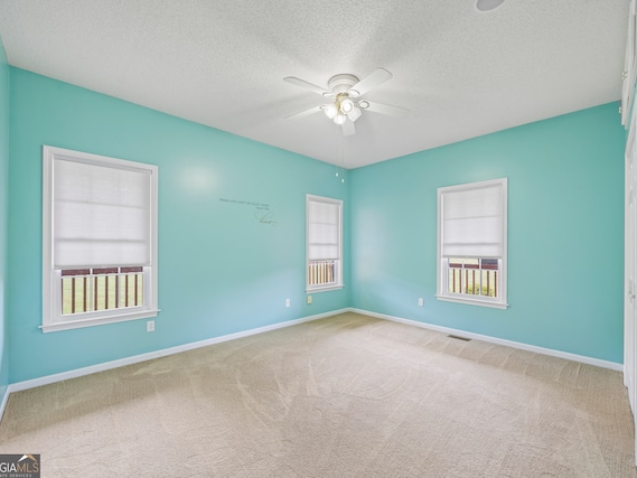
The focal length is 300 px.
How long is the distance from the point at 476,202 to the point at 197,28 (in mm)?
3724

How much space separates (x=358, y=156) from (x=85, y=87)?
3531 mm

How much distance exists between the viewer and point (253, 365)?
3.19m

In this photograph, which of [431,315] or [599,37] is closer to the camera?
[599,37]

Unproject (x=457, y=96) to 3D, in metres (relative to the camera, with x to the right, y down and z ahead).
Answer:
(1.38, -1.41, 2.95)

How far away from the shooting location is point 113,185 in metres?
3.17

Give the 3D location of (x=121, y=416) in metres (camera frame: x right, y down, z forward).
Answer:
(-1.45, 1.32, 2.27)

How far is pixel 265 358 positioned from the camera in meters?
3.37

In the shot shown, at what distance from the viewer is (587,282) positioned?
124 inches

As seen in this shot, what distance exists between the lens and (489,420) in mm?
2156

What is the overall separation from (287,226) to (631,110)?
12.6ft

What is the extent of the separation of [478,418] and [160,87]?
12.9ft

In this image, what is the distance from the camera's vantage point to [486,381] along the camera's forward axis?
9.11ft

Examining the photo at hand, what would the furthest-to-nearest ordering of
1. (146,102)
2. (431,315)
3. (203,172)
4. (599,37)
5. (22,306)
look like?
(431,315), (203,172), (146,102), (22,306), (599,37)

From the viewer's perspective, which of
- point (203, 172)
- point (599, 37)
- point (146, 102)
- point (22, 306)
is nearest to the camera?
point (599, 37)

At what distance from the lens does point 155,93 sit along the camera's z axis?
3031 mm

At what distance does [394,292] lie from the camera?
4.98 meters

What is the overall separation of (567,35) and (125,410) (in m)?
4.23

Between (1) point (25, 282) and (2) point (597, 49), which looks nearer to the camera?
(2) point (597, 49)

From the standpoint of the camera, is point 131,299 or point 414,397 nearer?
point 414,397

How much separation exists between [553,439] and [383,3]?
299 centimetres

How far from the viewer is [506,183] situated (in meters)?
3.76

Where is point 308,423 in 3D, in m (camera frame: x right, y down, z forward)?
(-0.07, 1.32, 2.15)
